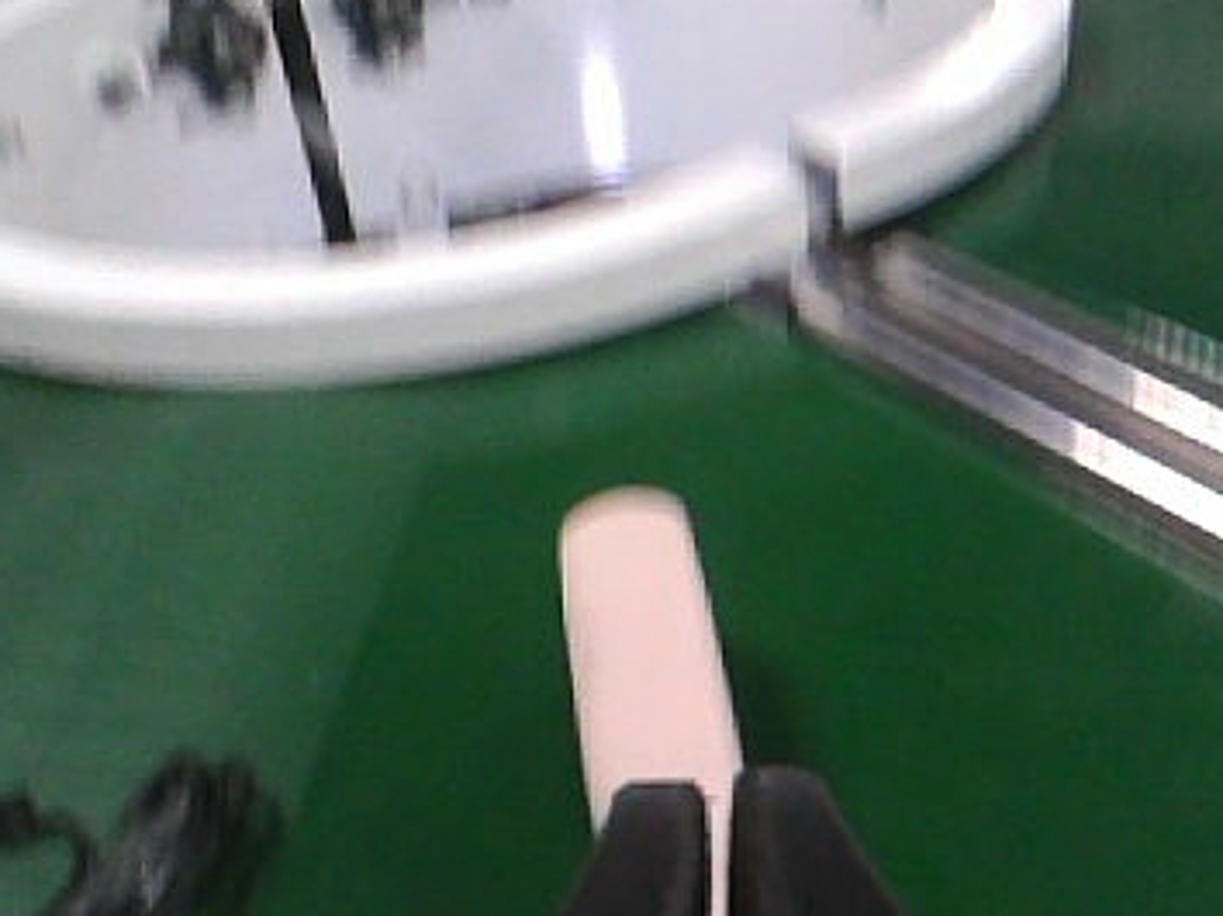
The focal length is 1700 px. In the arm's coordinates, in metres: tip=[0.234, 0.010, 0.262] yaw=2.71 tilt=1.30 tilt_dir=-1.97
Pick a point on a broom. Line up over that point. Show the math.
Broom: at (644, 651)
Spot straight below the gripper: below the picture
Offset right in the picture ≈ -0.029 m
Offset up in the picture ≈ 0.241 m
Picture right, in the arm's axes = (cos(yaw), sin(yaw)) = (cos(2.71), sin(2.71)) = (-0.908, 0.418)
Picture up, in the arm's axes = (-sin(yaw), cos(yaw)) = (-0.418, -0.908)
Move = offset right × picture right + offset up × picture up = -0.029 × (-0.908, 0.418) + 0.241 × (-0.418, -0.908) = (-0.074, -0.231) m
Target = tip + move = (0.234, 0.010) + (-0.074, -0.231) = (0.160, -0.221) m
Distance to move = √((-0.074)² + (-0.231)²) = 0.243 m
Lined up before moving (within 0.02 m)? 0.243 ≥ 0.02, so no
